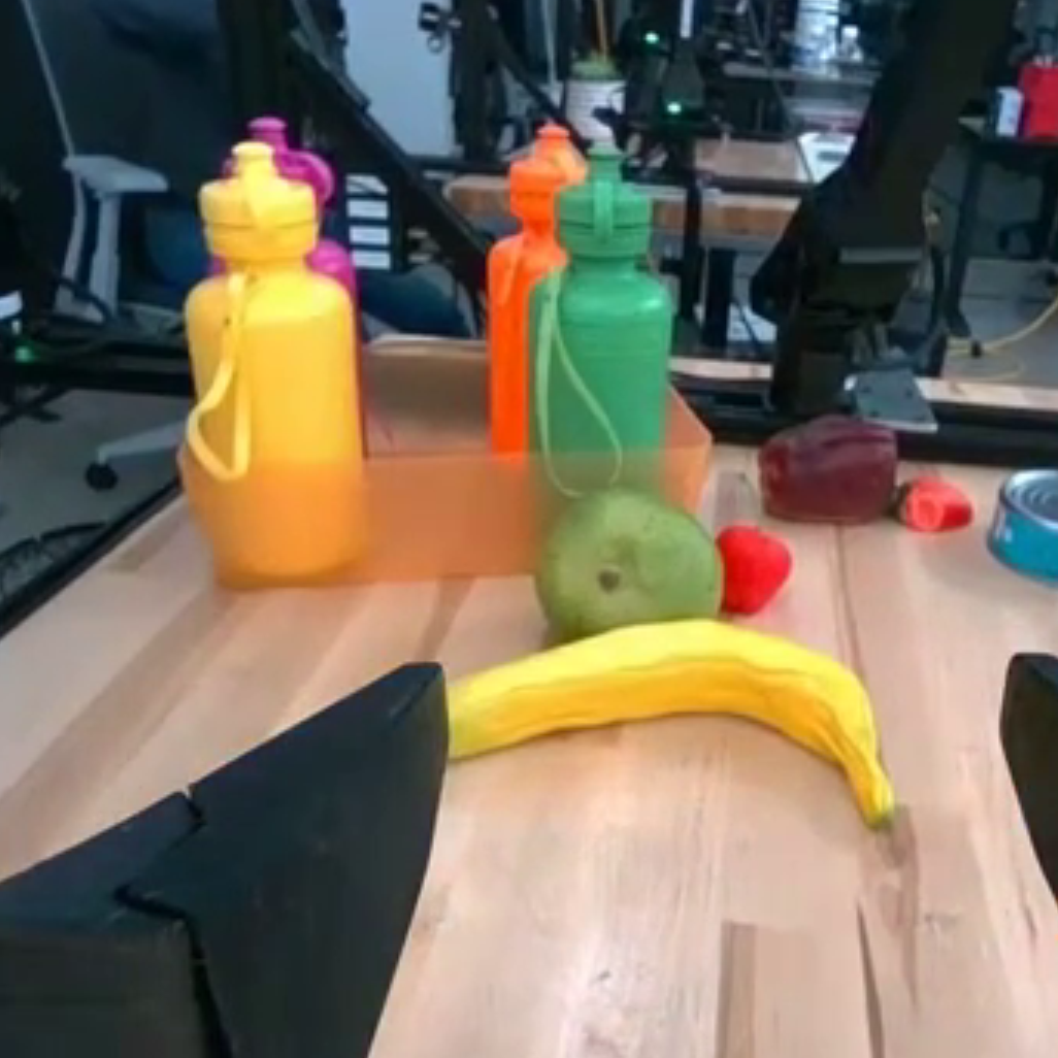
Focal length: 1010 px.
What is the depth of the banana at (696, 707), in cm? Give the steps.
Physical size ≈ 14.9 cm
Endpoints: (480, 673), (874, 735)
Apparent size = √((874 - 480)² + (735 - 673)²) = 399 px
Depth = focal length × physical size / apparent size = 1010 × 14.9 / 399 = 37.7 cm
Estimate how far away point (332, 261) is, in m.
0.51
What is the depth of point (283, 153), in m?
0.46
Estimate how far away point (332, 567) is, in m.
0.48
